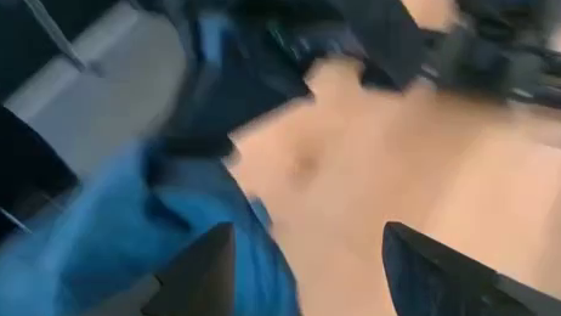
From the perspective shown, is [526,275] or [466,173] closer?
[526,275]

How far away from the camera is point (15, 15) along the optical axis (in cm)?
200.0

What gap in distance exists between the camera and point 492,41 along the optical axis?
465 mm

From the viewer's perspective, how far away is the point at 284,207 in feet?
1.478

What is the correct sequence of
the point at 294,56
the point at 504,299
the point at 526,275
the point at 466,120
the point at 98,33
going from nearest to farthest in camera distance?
the point at 504,299
the point at 294,56
the point at 526,275
the point at 466,120
the point at 98,33

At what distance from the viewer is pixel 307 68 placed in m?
0.188

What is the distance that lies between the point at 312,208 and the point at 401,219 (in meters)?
0.095

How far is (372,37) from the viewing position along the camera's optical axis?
13.3 centimetres

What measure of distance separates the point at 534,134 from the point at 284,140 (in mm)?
289

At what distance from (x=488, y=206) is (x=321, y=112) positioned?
0.230m

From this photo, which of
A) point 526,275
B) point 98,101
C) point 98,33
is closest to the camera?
point 526,275

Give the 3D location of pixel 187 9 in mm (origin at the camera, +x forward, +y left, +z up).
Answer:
(183, 43, 68)

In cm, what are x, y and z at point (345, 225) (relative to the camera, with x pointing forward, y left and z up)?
(42.4, -7.0, -7.3)

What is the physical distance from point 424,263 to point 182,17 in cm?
15.7

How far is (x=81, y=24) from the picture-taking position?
232.5 centimetres

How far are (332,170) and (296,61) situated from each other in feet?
0.976

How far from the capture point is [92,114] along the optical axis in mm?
2014

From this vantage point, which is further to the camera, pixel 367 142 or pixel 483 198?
pixel 367 142

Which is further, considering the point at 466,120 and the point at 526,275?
the point at 466,120

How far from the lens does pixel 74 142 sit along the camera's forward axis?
1.906 meters

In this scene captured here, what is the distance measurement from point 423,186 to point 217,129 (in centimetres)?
31.5

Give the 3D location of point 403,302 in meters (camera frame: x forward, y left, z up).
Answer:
(0.091, -0.029, -0.033)

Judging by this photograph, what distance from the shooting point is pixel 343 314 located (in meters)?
0.366
